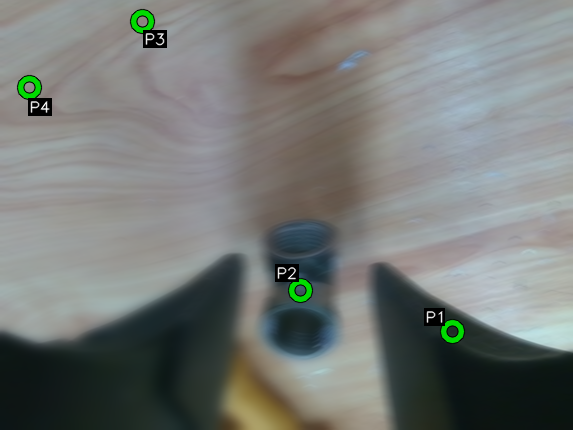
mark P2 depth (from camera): 5 inches.
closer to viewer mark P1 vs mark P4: Mark P1.
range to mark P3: 5 inches.
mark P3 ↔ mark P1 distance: 5 inches.
